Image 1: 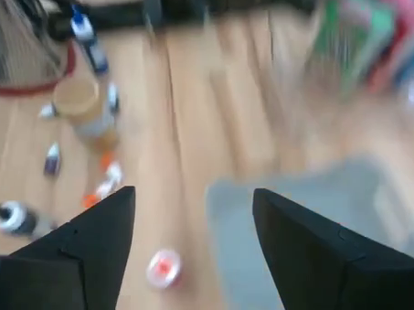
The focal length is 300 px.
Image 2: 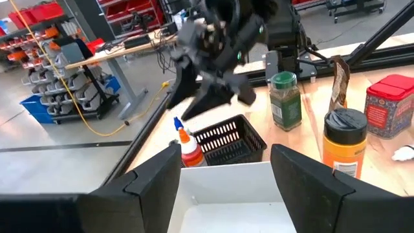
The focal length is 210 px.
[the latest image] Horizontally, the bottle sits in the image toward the right.
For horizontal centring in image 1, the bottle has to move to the right.
